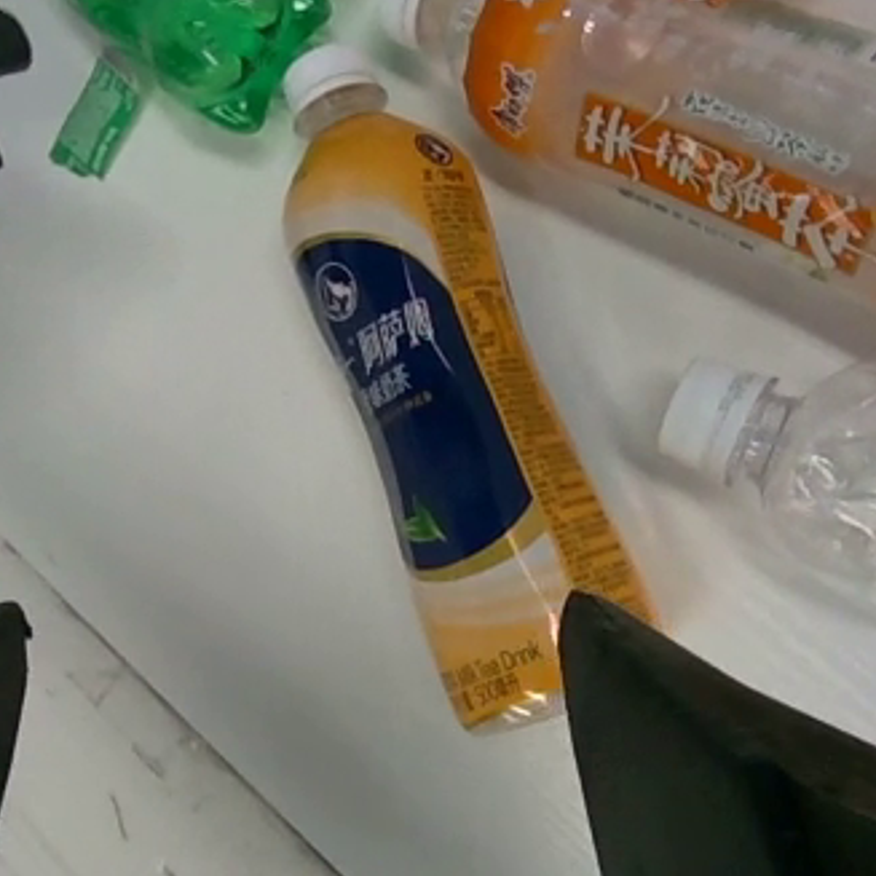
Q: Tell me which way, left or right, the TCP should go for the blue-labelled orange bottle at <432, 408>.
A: Right.
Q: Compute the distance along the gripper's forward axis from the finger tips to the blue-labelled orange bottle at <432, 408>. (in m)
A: Approx. 0.127 m.
